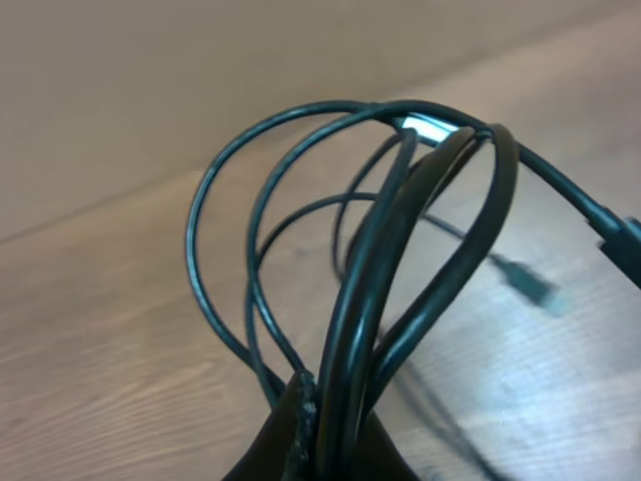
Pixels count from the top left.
What distance separates the spot at [47, 269] from the camera?
Answer:
Approx. 59.4 cm
What's the distance to the spot at [302, 159] from the camera position?
Answer:
Approx. 53.8 cm
which is deeper the spot at [270, 98] or the spot at [419, 429]
Answer:
The spot at [270, 98]
